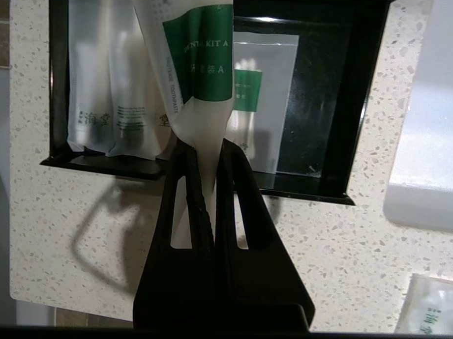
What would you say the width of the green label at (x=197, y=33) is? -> 2 cm.
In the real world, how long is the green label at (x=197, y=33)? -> 3 cm.
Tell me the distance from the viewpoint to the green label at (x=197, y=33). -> 11 cm.
